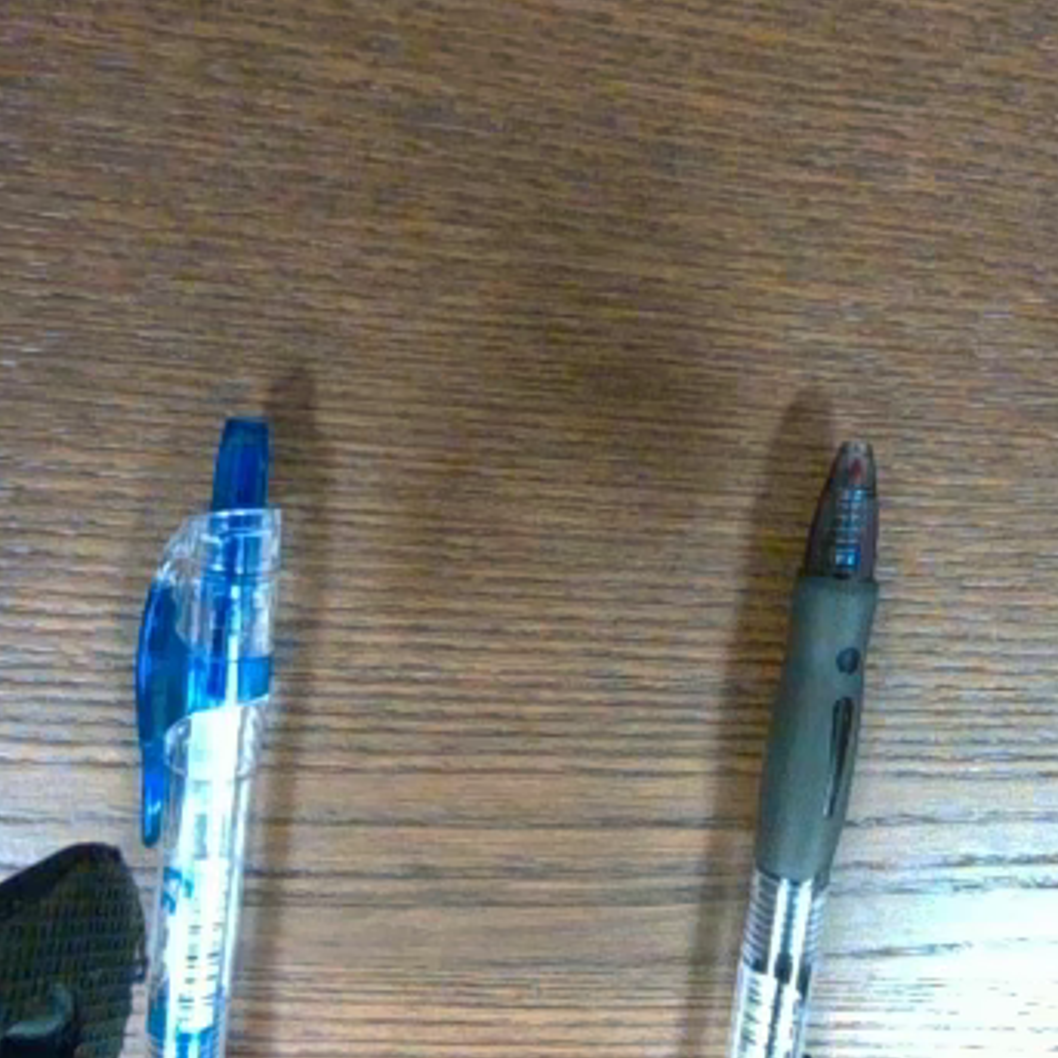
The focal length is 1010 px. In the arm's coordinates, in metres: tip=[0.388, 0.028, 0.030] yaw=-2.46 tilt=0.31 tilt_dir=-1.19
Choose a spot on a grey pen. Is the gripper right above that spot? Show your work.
Grey pen: at (818, 698)
Where the gripper would land: (605, 745)
Gap right in the image: about 0.027 m
Gap up in the image: about 0.009 m
Image right, in the arm's axes = (cos(yaw), sin(yaw)) = (cos(-2.46), sin(-2.46)) = (-0.777, -0.630)
Image up, in the arm's axes = (-sin(yaw), cos(yaw)) = (0.630, -0.777)
Move = gap right * image right + gap up * image up = 0.027 * (-0.777, -0.630) + 0.009 * (0.630, -0.777) = (-0.015, -0.024) m
New position = tip + move = (0.388, 0.028) + (-0.015, -0.024) = (0.373, 0.004) m
Distance to move = sqrt((-0.015)^2 + (-0.024)^2) = 0.028 m
Lined up (within 0.02 m)? 0.028 >= 0.02, so no
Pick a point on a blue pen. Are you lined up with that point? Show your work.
Blue pen: at (211, 606)
Where the gripper would land: (605, 745)
Gap right in the image: about -0.046 m
Gap up in the image: about 0.022 m
Image right, in the arm's axes = (cos(yaw), sin(yaw)) = (cos(-2.46), sin(-2.46)) = (-0.777, -0.630)
Image up, in the arm's axes = (-sin(yaw), cos(yaw)) = (0.630, -0.777)
Move = gap right * image right + gap up * image up = -0.046 * (-0.777, -0.630) + 0.022 * (0.630, -0.777) = (0.050, 0.012) m
New position = tip + move = (0.388, 0.028) + (0.050, 0.012) = (0.438, 0.040) m
Distance to move = sqrt(0.050^2 + 0.012^2) = 0.051 m
Lined up (within 0.02 m)? 0.051 >= 0.02, so no
